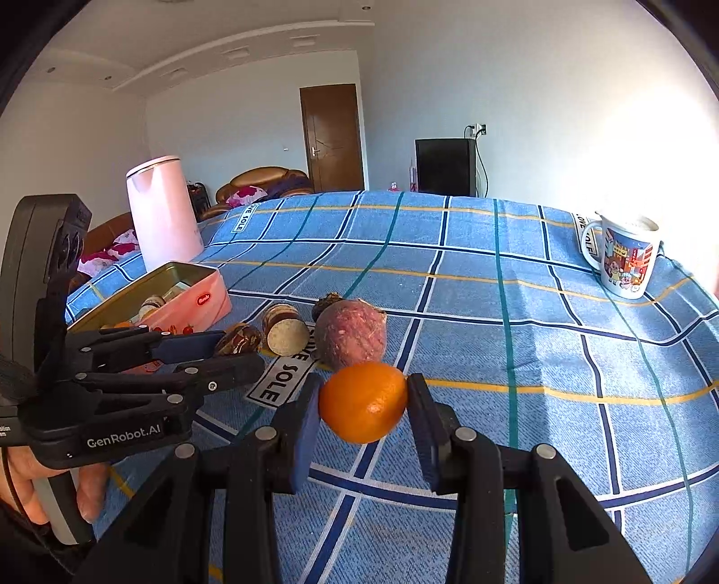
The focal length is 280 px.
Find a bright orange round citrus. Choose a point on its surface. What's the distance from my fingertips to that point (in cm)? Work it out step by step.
Where the fingertips would meet: at (365, 385), depth ~ 12.9 cm
Bright orange round citrus: at (363, 400), depth ~ 10.0 cm
Forward = object depth - fingertip depth = 10.0 - 12.9 = -2.9 cm
Right of the fingertips ~ -0.1 cm
Down from the fingertips ~ -0.2 cm
Straight-line distance = sqrt(forward**2 + right**2 + down**2) = sqrt((-2.9)**2 + (-0.1)**2 + (-0.2)**2) = 2.9 cm
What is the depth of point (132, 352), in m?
0.127
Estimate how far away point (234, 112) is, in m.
3.055
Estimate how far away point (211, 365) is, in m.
0.126
